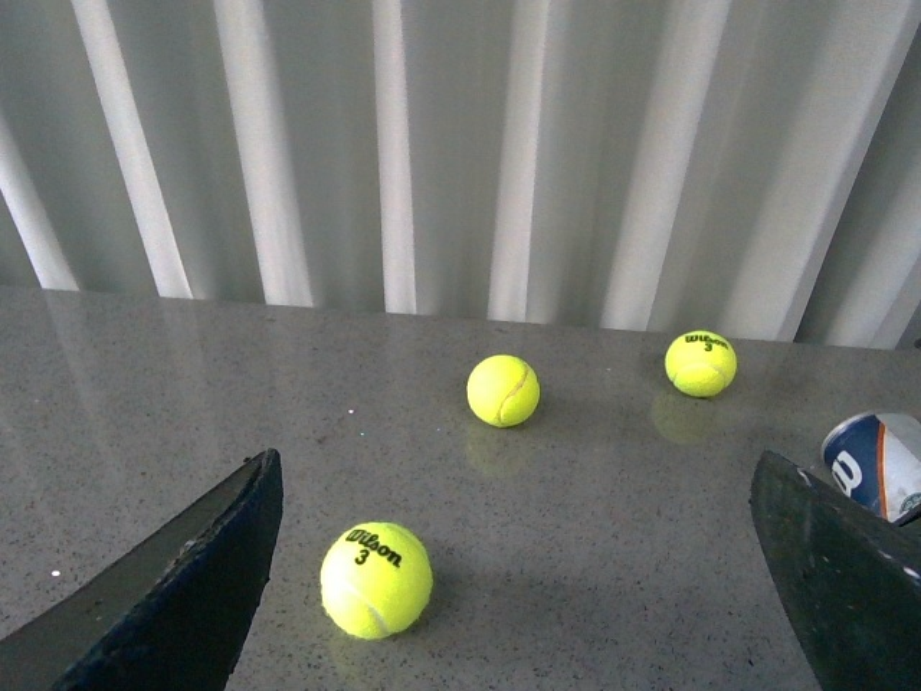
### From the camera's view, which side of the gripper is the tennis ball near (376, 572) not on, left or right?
right

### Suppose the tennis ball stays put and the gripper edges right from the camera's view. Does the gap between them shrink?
no

